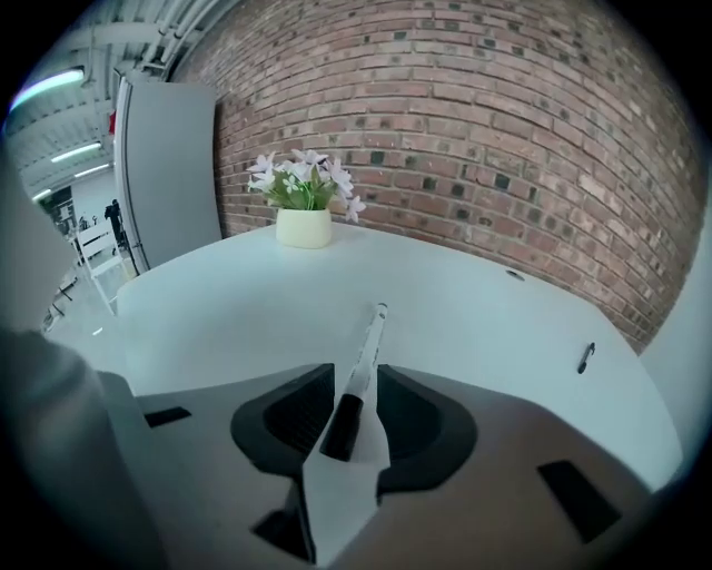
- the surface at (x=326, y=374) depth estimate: 9.5 centimetres
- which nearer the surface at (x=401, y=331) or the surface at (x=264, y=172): the surface at (x=401, y=331)
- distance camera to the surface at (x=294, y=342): 15.7 centimetres
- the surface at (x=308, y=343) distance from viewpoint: 15.9 centimetres
